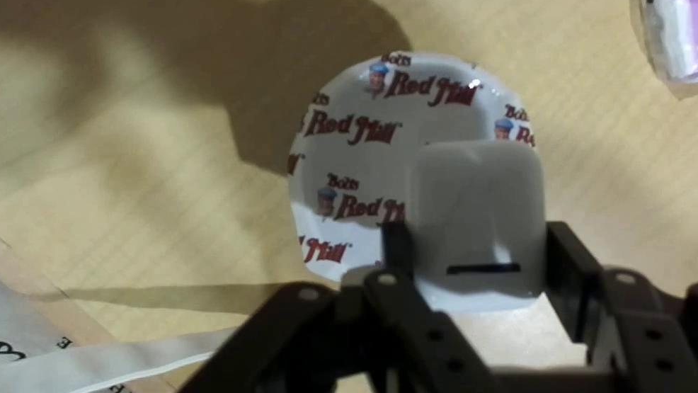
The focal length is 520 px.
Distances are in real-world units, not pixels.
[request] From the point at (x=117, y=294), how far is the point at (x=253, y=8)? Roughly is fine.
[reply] 0.17m
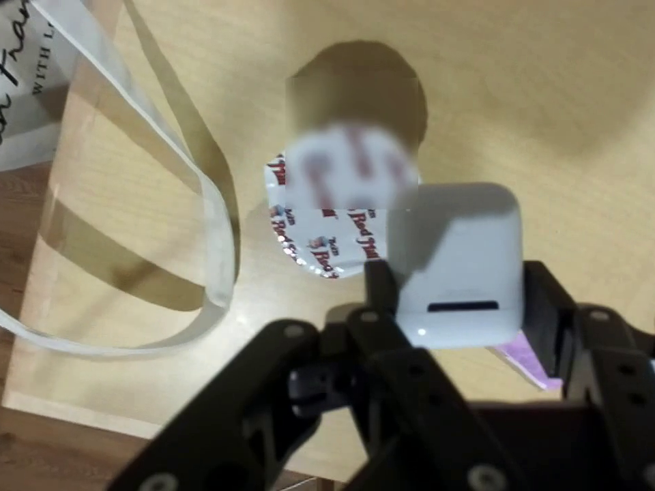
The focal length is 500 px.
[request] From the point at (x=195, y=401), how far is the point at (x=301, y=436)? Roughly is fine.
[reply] 0.03m
